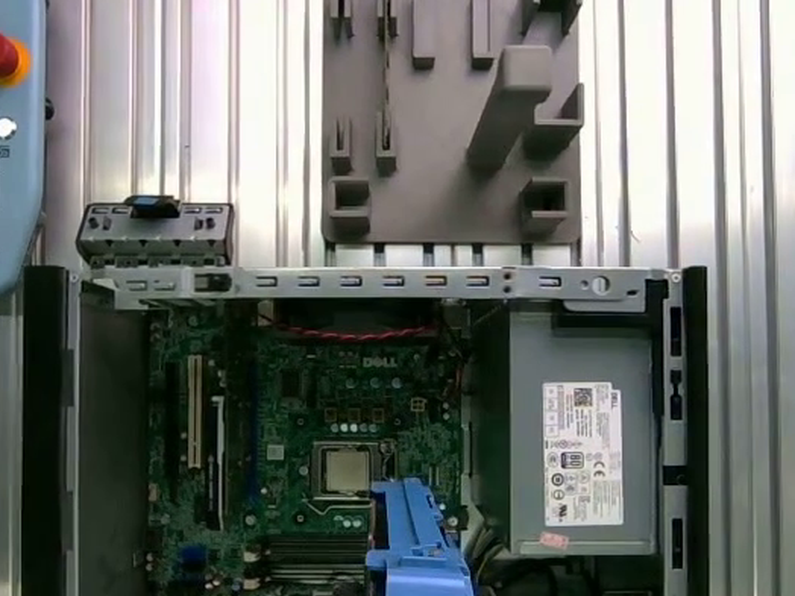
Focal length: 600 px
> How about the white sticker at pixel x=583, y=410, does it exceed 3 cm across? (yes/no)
yes
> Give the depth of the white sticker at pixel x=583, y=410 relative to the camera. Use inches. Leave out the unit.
12.7
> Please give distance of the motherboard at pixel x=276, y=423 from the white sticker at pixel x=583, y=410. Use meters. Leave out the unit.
0.236
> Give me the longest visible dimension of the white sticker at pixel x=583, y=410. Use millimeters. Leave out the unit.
77
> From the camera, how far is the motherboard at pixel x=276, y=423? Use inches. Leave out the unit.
18.2
